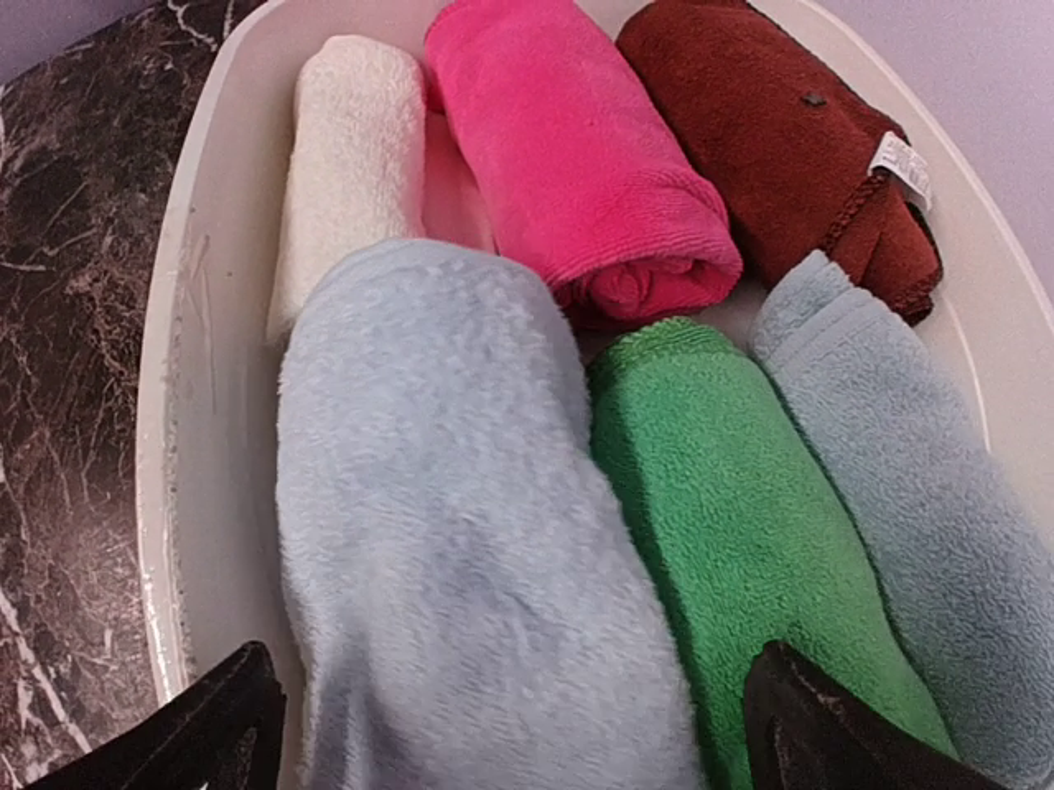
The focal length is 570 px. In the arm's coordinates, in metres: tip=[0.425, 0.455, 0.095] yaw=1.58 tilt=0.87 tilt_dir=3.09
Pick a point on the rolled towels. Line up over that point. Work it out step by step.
Rolled towels: pixel (577, 180)
Where the gripper would land: (514, 682)
Offset right in the picture ≈ 0.019 m
Offset up in the picture ≈ 0.128 m
Picture right, in the arm's axes = (cos(yaw), sin(yaw)) = (cos(1.58), sin(1.58)) = (-0.009, 1.000)
Picture up, in the arm's axes = (-sin(yaw), cos(yaw)) = (-1.000, -0.009)
Move = offset right × picture right + offset up × picture up = 0.019 × (-0.009, 1.000) + 0.128 × (-1.000, -0.009) = (-0.128, 0.018) m
New position = tip + move = (0.425, 0.455) + (-0.128, 0.018) = (0.297, 0.473) m
Length of the move = √((-0.128)² + 0.018²) = 0.129 m
Already lined up (within 0.02 m)? 0.129 ≥ 0.02, so no
